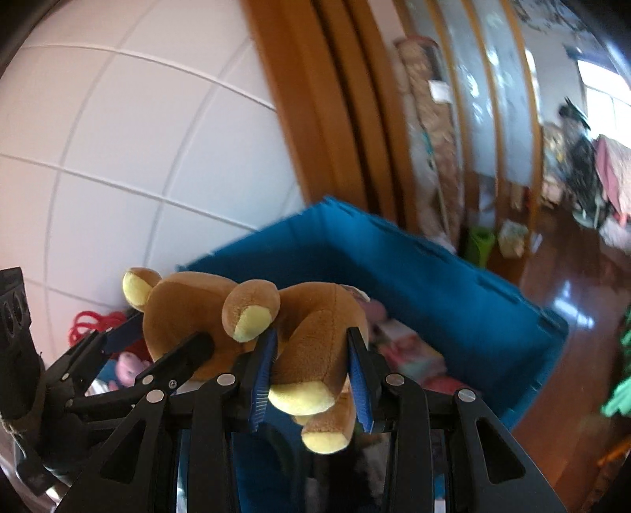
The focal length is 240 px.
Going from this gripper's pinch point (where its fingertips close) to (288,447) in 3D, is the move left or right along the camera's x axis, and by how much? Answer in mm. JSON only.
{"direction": "left", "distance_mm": 34}

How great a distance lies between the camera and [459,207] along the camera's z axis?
0.982m

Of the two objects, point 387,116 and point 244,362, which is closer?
point 244,362

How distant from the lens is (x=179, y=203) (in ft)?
2.053

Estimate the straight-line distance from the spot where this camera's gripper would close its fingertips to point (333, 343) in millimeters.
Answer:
26

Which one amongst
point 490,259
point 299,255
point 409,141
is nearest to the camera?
point 299,255

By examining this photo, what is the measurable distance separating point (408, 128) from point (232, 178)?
2.227 feet

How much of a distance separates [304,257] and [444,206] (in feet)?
2.489

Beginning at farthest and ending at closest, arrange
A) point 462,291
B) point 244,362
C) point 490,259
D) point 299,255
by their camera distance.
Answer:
point 490,259 > point 299,255 > point 462,291 > point 244,362

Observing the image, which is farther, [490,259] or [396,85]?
[490,259]

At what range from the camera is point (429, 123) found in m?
0.776

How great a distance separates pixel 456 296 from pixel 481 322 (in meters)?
0.049

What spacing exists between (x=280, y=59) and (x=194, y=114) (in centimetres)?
29.2

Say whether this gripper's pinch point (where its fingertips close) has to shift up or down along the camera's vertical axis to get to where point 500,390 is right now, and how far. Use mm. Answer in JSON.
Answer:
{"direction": "down", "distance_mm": 129}

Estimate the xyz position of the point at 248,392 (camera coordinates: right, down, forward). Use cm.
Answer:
(-2.3, 4.6, 7.8)

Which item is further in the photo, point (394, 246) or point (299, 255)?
point (299, 255)

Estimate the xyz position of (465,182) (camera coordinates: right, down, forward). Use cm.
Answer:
(77.3, -42.5, 99.3)

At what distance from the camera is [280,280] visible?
1.842 feet

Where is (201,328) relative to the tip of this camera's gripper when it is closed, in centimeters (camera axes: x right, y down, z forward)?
(-6.6, -0.1, 0.1)

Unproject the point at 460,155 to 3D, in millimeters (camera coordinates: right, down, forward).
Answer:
(686, -516, 885)

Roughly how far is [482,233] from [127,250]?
5.035ft

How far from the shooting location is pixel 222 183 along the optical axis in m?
0.670

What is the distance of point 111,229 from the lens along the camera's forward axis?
0.535 meters

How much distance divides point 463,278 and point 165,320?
0.995ft

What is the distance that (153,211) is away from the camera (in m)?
0.592

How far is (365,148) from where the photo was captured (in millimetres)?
718

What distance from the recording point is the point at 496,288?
20.9 cm
